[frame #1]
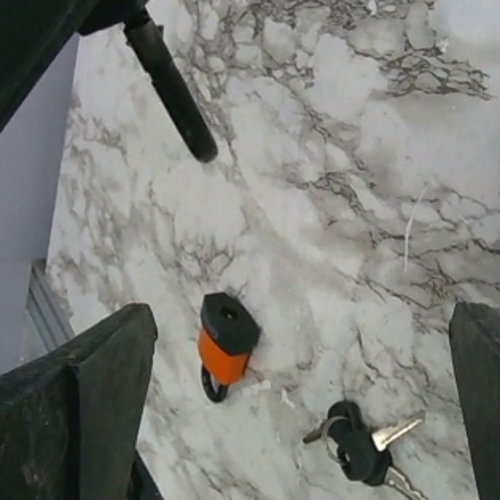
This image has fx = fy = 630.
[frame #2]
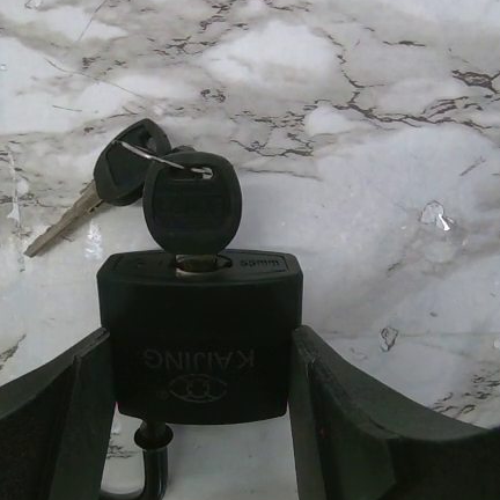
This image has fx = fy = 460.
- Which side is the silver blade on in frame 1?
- Right
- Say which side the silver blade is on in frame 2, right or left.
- Left
